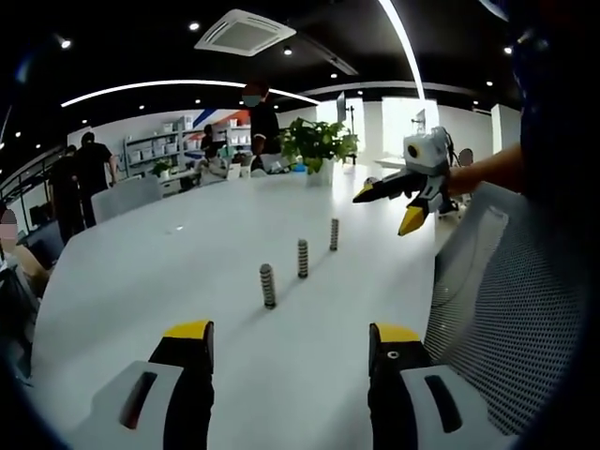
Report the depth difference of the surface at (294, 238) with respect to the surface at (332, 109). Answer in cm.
about -410.7 centimetres

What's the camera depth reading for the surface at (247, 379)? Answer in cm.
about 14.0 centimetres

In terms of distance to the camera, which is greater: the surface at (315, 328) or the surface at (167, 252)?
the surface at (167, 252)

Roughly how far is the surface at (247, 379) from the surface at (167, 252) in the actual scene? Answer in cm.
about 33.9 centimetres

